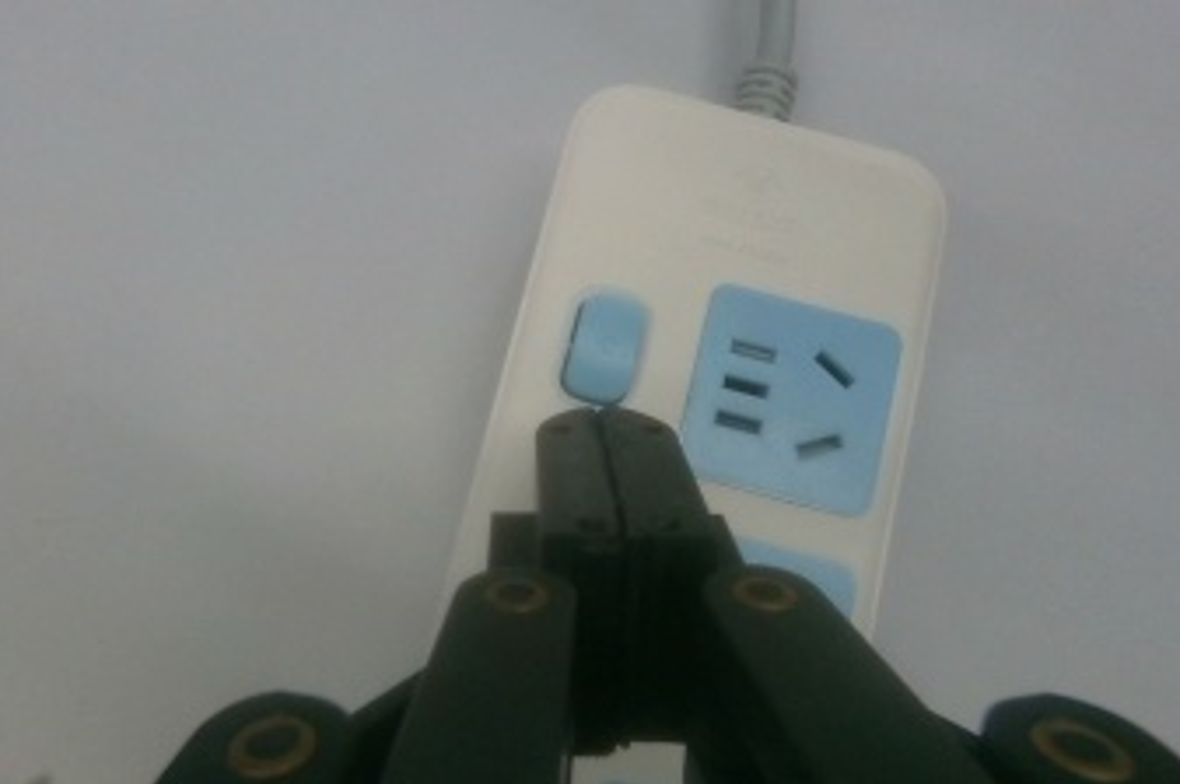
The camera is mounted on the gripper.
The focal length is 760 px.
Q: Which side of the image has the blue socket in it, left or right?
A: right
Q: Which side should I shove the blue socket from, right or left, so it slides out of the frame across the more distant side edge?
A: right
